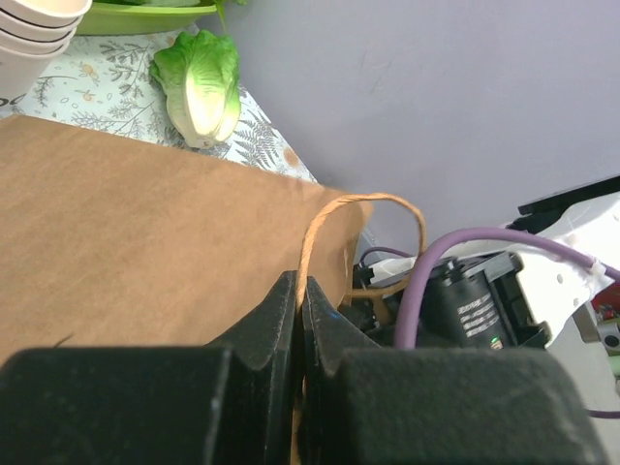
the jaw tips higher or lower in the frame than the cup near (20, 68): lower
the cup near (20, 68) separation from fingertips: 334 millimeters
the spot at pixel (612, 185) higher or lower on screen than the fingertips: higher
